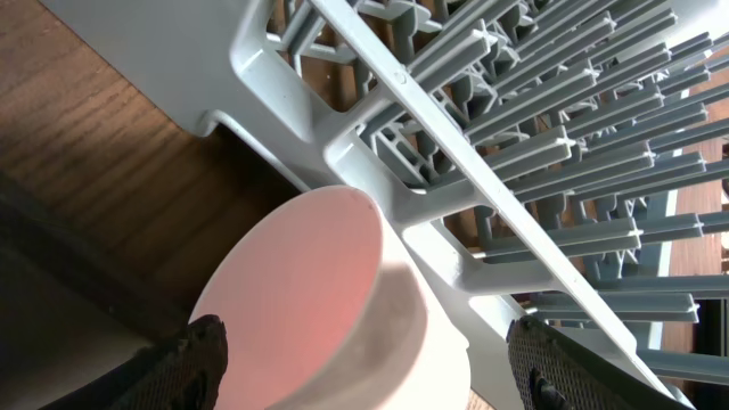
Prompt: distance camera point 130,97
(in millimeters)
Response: Depth: 150 millimeters.

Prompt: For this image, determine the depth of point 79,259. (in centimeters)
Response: I'd estimate 12.8 centimeters.

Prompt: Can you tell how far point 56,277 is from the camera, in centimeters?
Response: 12.4 centimeters.

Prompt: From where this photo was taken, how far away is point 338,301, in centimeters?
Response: The camera is 9.7 centimeters from point 338,301.

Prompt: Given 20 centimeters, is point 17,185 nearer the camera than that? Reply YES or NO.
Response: YES

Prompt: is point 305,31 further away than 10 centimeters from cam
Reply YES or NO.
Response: YES

